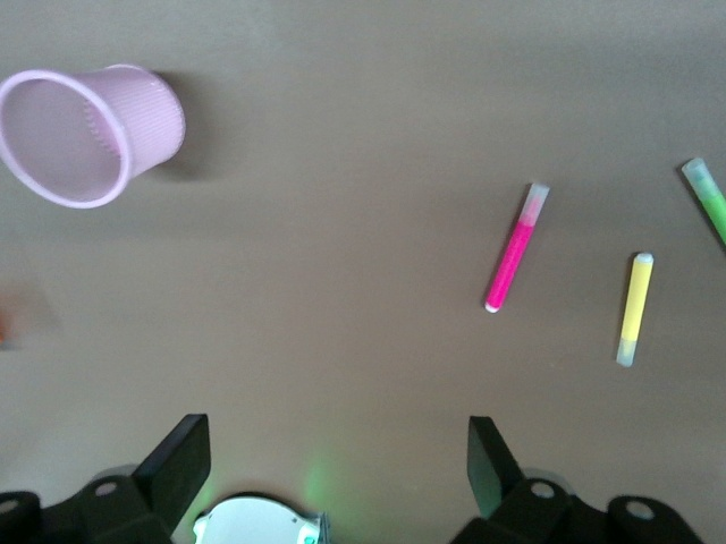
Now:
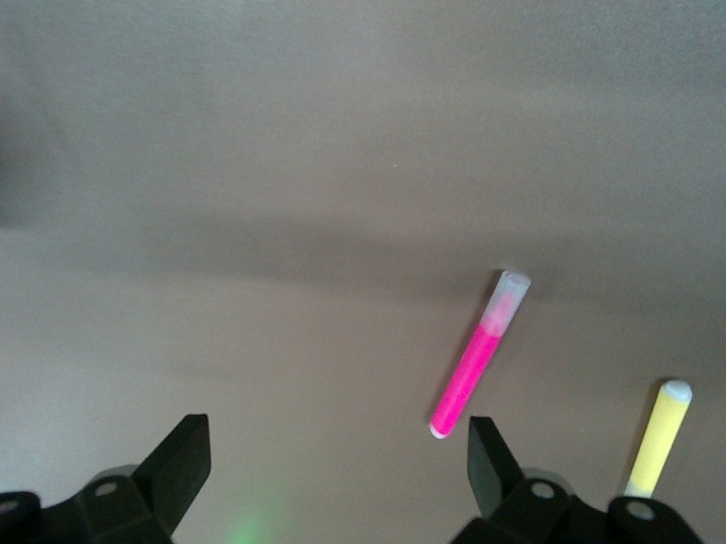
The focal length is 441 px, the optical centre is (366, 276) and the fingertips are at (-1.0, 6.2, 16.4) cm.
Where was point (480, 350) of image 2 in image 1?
[520, 238]
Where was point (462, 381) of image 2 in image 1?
[508, 264]
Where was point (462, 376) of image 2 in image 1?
[508, 260]
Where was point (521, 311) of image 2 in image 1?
[544, 210]
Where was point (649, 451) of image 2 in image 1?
[631, 307]
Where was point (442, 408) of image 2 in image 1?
[496, 286]
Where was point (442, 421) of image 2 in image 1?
[496, 297]
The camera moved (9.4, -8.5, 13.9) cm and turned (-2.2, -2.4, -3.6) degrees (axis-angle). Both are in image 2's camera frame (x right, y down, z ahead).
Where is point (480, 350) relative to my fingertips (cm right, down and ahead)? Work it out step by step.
Same point in image 1: (520, 238)
Lens distortion: small
With the camera's turn undone = (520, 238) rotated by (2.2, 2.4, 3.6) degrees = (544, 231)
Disparity in y = 231 - 350 = -119 px
Pixels from centre = 231 - 276 = -45 px
Depth = (focal length * move down - pixels from centre * move ahead) / disparity = (441 * (-8.5) - (-45) * 13.9) / (-119) = (-3748.5 - (-625.5)) / (-119) = -3123 / (-119) = 26.2 cm
Right of the camera = (x - centre x) * depth / focal length = (480 - 366) * 26.2 / 441 = 6.8 cm
Down from the camera = (y - centre y) * depth / focal length = (350 - 276) * 26.2 / 441 = 4.4 cm
Offset = (right, down, depth) - fingertips = (6.8, 4.4, 26.2) - (-1.0, 6.2, 16.4) = (7.8, -1.8, 9.8) cm
Is that point where the fingertips would close? no
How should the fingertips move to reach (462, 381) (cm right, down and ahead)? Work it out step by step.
Same point in image 1: (508, 264)
Lens distortion: small
With the camera's turn undone = (508, 264) rotated by (2.2, 2.4, 3.6) degrees = (530, 256)
Disparity in y = 256 - 381 = -125 px
Pixels from centre = 256 - 276 = -20 px
Depth = (focal length * move down - pixels from centre * move ahead) / disparity = (441 * (-8.5) - (-20) * 13.9) / (-125) = (-3748.5 - (-278)) / (-125) = -3470.5 / (-125) = 27.8 cm
Right of the camera = (x - centre x) * depth / focal length = (462 - 366) * 27.8 / 441 = 6.1 cm
Down from the camera = (y - centre y) * depth / focal length = (381 - 276) * 27.8 / 441 = 6.6 cm
Offset = (right, down, depth) - fingertips = (6.1, 6.6, 27.8) - (-1.0, 6.2, 16.4) = (7.1, 0.4, 11.4) cm
Is that point where the fingertips would close? no
